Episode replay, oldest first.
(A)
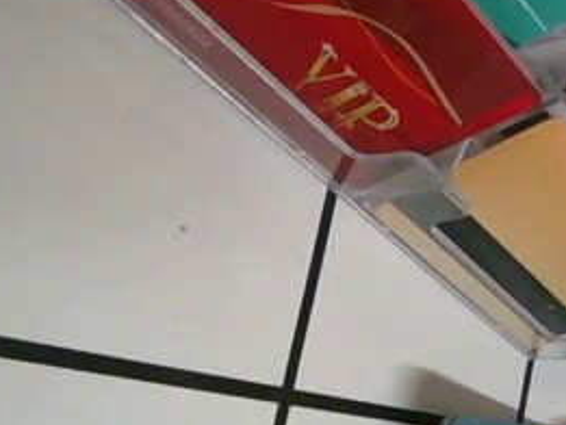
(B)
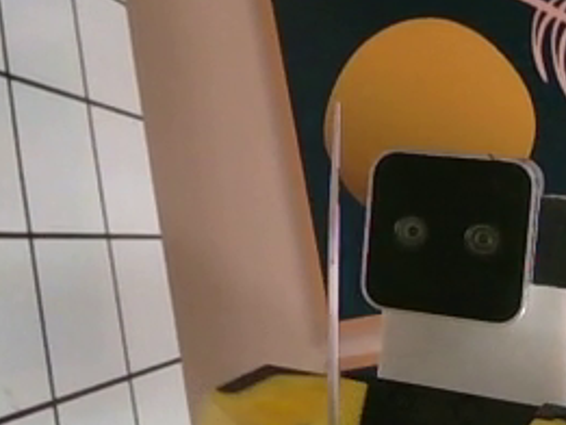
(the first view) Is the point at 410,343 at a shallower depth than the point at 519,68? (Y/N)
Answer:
N
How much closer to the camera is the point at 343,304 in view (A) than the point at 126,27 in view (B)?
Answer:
0.497 meters
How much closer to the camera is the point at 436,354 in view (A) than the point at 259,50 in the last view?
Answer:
0.528 meters
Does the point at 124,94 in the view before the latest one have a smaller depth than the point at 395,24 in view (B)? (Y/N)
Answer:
Y
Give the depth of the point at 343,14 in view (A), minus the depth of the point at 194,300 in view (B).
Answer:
-0.561 meters
